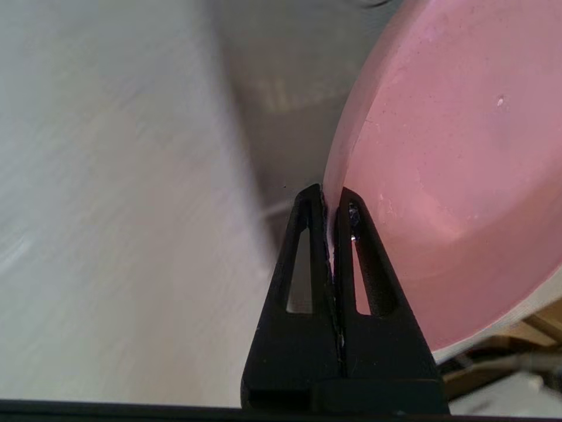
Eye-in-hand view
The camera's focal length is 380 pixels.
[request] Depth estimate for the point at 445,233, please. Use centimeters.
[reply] about 18.9 centimeters
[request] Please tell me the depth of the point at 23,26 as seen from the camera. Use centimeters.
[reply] about 18.6 centimeters
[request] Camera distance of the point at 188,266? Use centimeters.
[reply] about 25.9 centimeters
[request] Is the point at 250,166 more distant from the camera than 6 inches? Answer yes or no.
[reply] yes
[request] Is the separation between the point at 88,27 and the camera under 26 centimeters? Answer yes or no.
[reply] yes
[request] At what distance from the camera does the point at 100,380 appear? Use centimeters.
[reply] about 26.6 centimeters
